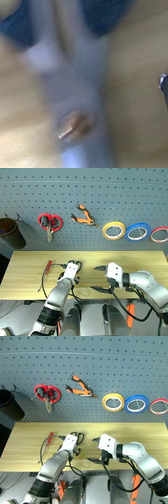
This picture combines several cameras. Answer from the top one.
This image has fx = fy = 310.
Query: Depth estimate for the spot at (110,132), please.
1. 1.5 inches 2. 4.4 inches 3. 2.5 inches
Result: 2. 4.4 inches
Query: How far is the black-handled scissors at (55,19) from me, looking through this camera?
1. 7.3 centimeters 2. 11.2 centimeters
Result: 2. 11.2 centimeters
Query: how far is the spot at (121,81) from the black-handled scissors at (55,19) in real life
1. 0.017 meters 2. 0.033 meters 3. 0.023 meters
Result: 2. 0.033 meters
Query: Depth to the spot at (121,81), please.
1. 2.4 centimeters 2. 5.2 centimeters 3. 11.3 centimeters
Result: 3. 11.3 centimeters
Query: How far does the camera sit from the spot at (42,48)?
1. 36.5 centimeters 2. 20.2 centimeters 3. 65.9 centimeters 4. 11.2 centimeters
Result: 4. 11.2 centimeters
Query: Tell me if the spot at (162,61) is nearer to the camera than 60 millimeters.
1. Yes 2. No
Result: 2. No
